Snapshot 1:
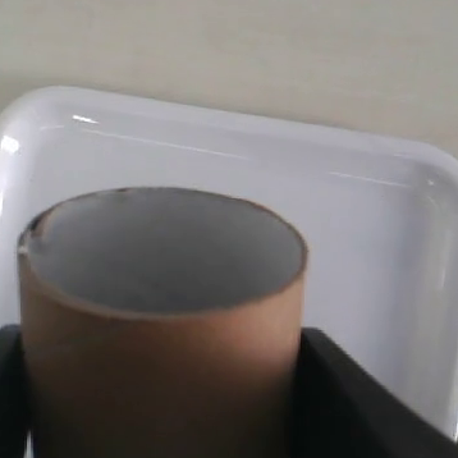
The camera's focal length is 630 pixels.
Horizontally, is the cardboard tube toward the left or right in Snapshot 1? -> Left
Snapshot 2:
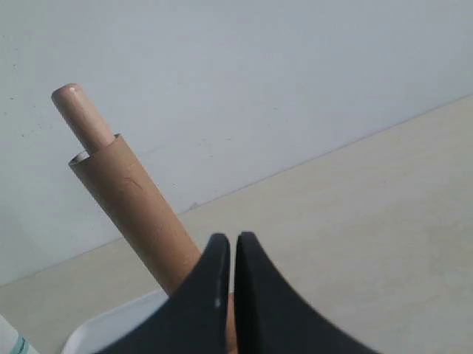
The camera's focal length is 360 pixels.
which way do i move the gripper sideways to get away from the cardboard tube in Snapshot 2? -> Right
